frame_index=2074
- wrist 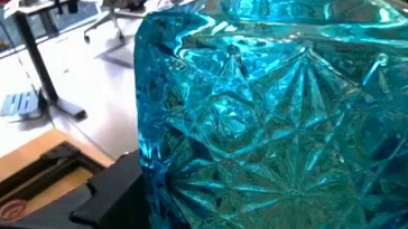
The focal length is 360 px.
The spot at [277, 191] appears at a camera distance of 7.2 cm.
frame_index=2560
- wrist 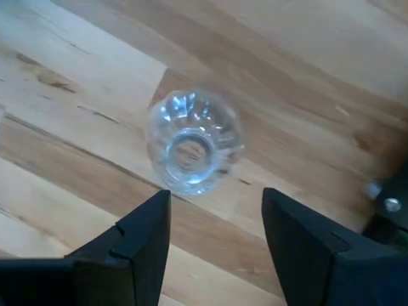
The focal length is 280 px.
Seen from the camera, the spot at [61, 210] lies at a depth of 23.9 cm.
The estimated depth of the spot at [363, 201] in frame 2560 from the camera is 22.9 cm.
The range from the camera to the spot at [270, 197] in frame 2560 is 9.8 cm.
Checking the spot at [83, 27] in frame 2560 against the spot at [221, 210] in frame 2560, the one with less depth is the spot at [83, 27] in frame 2560.
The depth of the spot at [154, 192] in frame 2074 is 8.2 cm.
